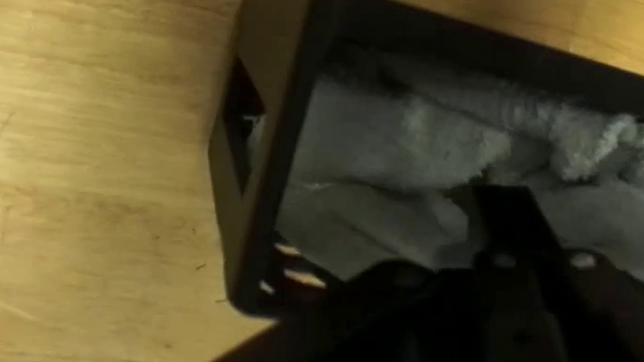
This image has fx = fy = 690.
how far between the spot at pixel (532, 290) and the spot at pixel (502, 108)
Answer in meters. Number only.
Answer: 0.066
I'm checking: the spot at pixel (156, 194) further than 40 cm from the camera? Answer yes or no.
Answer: no
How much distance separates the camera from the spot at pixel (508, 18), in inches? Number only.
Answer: 11.4
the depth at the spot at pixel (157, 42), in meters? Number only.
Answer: 0.266
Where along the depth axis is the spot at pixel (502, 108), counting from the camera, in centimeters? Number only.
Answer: 16.9
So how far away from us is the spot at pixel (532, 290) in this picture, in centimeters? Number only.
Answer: 11.5
